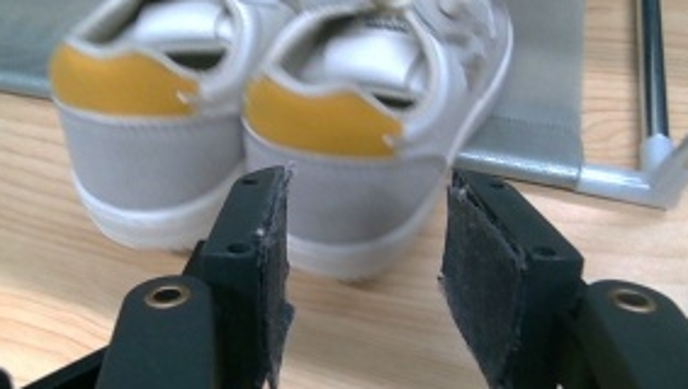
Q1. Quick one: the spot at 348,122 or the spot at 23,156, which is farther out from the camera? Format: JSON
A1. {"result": "spot at 23,156"}

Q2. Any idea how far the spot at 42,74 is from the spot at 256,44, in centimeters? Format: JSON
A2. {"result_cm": 14.5}

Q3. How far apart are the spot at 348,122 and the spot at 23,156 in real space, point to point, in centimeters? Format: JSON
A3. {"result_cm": 16.9}

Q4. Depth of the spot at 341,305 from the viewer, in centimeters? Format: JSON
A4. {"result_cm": 19.0}

